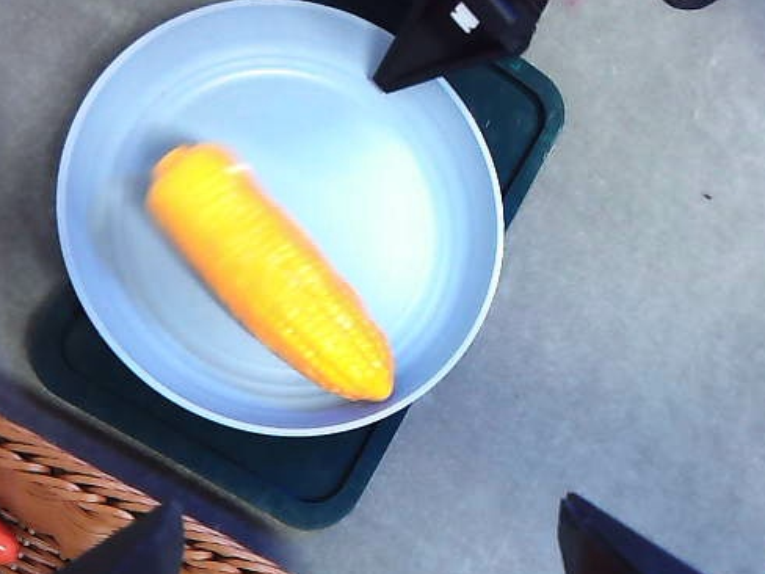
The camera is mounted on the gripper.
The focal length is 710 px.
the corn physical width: 5 cm
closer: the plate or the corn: the corn
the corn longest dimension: 14 cm
